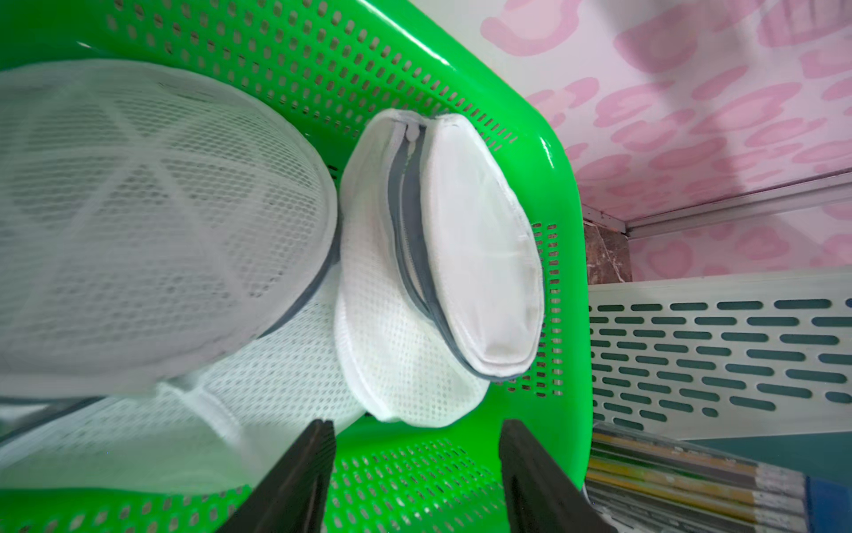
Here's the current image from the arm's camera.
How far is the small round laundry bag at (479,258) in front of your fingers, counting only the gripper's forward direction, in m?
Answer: 0.103 m.
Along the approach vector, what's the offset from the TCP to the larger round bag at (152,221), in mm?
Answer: 44 mm.
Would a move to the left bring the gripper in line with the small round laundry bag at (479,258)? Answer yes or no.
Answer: No.
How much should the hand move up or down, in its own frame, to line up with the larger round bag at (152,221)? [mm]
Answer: 52 mm up.
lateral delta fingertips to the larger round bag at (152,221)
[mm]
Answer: 98 mm left.
